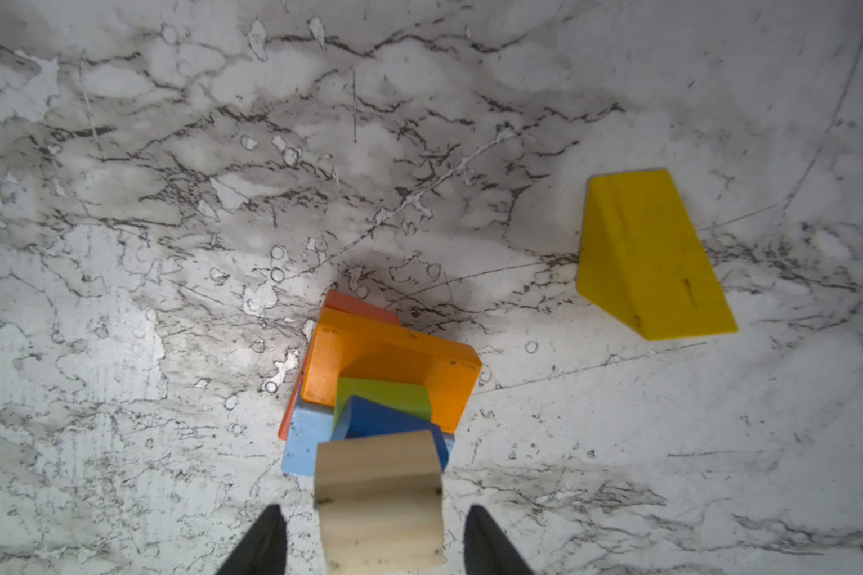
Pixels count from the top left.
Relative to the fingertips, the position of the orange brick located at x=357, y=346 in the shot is higher.
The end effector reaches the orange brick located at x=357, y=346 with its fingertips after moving 0.5 cm left, 2.3 cm up and 4.4 cm forward.
